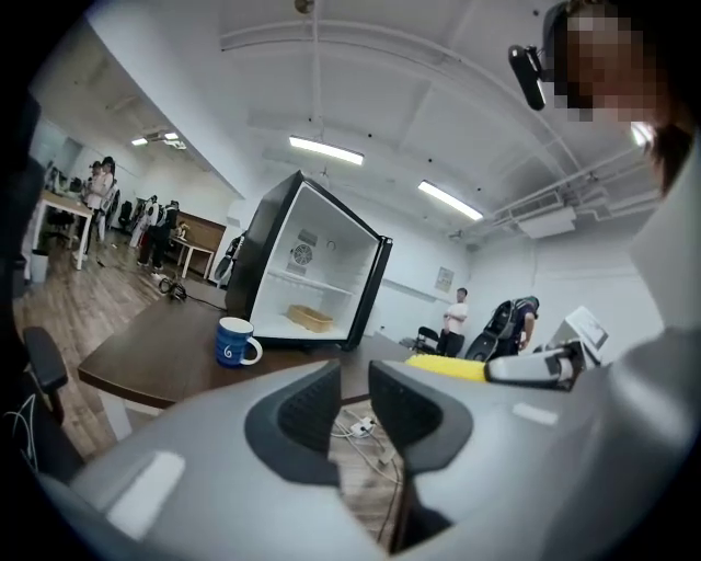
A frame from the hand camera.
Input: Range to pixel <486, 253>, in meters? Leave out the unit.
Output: 3.8
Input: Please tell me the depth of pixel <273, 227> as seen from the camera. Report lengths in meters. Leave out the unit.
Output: 0.4
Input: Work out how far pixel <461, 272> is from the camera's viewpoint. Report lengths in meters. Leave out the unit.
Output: 4.3
